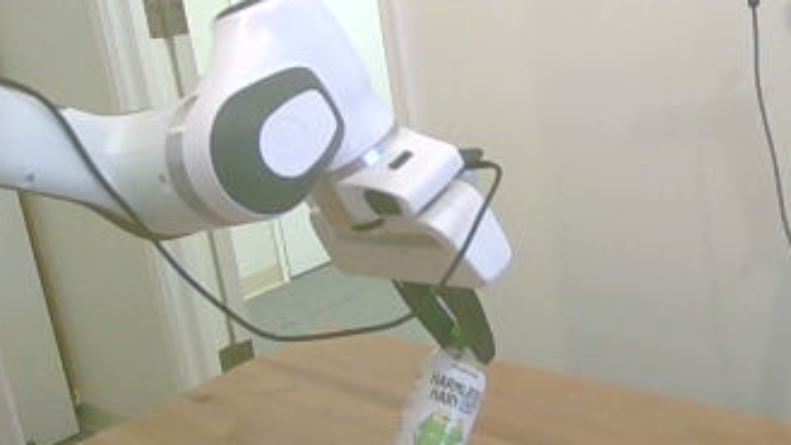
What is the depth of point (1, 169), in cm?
59.2
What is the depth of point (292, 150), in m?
0.619
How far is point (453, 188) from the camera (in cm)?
69.2
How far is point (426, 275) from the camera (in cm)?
74.3
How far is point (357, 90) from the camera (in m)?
0.685
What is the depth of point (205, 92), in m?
0.622
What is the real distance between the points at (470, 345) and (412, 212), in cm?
16.7
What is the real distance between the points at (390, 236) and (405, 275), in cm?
3.9
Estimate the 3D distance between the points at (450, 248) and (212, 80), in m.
0.204
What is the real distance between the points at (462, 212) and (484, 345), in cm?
15.8
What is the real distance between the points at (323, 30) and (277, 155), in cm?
11.0
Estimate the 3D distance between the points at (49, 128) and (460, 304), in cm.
33.1
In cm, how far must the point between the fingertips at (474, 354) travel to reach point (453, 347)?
2.0
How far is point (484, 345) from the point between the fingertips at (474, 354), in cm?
2.7
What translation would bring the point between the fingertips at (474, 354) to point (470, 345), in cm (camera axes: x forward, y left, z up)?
-2.9, 0.4, 1.2
